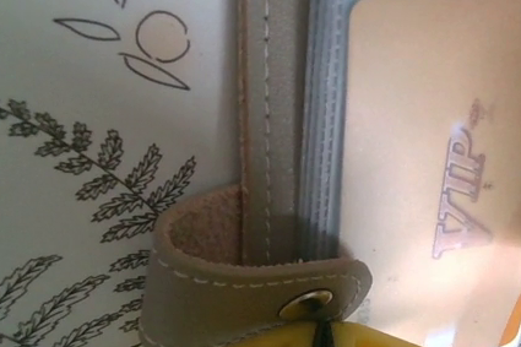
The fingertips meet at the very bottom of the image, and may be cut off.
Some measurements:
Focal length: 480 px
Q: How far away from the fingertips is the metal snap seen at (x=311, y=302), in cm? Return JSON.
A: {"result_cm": 1.5}
